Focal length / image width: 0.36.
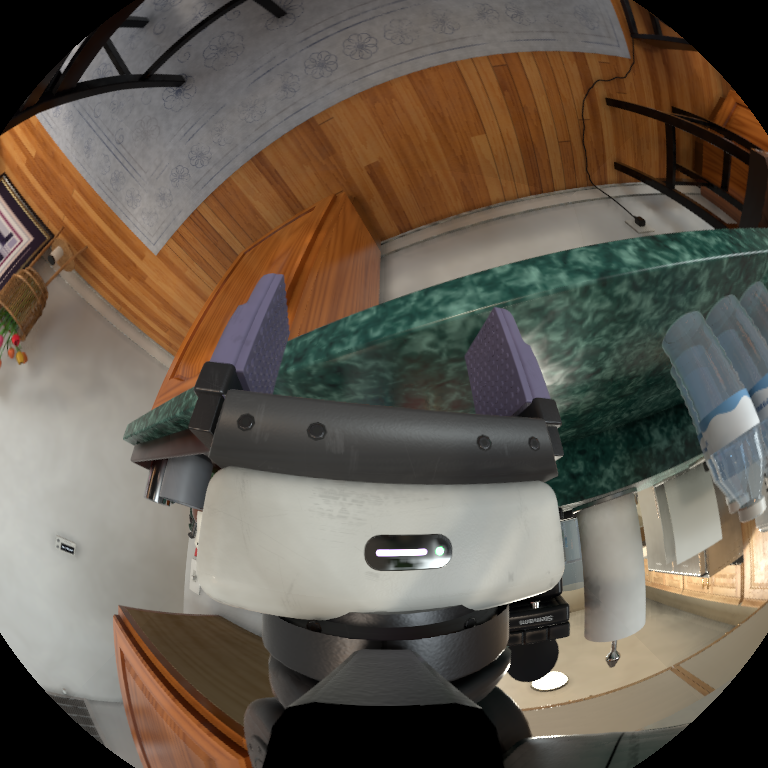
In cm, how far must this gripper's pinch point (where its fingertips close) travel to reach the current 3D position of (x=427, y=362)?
10.1

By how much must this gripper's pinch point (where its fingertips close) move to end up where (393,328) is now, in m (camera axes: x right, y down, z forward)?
(0.006, -0.010, 0.073)

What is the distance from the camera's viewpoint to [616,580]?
26.8cm

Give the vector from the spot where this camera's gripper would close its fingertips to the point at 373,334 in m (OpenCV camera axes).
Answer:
(-0.009, -0.006, 0.080)

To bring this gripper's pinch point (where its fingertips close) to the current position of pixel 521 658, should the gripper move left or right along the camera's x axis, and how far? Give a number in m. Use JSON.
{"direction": "right", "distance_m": 0.274}

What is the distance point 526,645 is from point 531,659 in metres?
0.04

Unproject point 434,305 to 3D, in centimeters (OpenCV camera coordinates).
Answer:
(3.7, -5.8, 19.5)

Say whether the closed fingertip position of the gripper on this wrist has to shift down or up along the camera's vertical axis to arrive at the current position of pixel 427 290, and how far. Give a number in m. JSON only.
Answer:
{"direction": "up", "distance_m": 0.043}

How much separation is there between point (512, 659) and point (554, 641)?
3.60 inches

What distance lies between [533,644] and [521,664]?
2.04 inches

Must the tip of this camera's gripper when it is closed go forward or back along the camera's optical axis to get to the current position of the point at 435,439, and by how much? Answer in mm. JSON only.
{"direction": "back", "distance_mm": 60}

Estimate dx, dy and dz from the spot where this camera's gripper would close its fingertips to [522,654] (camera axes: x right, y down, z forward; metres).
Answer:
(0.276, 0.572, 0.180)

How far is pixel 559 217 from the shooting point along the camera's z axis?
0.70 meters

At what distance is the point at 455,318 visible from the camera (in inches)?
7.17

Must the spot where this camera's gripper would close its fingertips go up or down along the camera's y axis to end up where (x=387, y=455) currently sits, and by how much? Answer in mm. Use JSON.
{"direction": "down", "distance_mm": 48}

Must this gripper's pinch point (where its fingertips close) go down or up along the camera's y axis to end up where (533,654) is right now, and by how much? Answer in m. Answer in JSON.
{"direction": "down", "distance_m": 0.570}

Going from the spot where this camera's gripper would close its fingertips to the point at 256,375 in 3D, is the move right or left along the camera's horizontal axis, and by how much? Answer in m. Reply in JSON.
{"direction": "left", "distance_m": 0.046}

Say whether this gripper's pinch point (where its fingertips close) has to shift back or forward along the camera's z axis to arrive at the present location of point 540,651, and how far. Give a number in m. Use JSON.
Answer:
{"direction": "forward", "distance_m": 0.168}

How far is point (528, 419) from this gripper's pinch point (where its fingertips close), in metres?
0.08

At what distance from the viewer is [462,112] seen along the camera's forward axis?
22.60 inches
